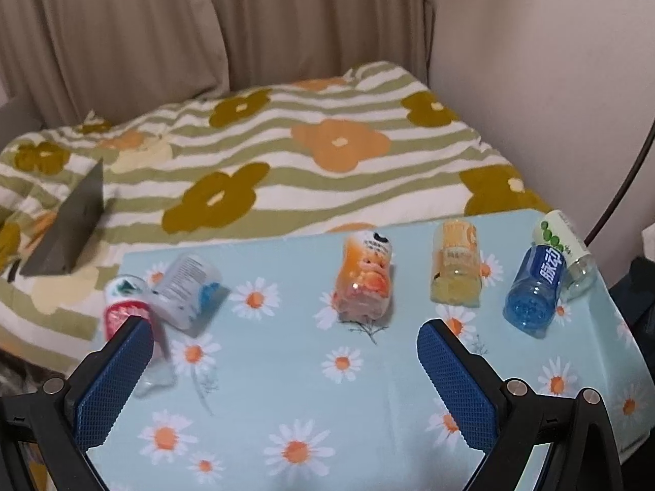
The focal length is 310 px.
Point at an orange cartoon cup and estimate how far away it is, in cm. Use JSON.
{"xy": [364, 277], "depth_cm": 29.0}
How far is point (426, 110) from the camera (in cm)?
94.3
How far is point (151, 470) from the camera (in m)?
0.220
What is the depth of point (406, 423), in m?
0.234
